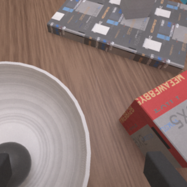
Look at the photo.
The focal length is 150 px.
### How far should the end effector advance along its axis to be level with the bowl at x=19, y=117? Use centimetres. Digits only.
8.6

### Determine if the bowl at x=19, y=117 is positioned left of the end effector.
yes

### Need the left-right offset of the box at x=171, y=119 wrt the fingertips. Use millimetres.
77 to the right

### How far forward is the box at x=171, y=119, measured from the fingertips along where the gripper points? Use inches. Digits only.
1.2

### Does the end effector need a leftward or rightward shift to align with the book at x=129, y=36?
right

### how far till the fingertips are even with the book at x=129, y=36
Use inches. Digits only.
6.5

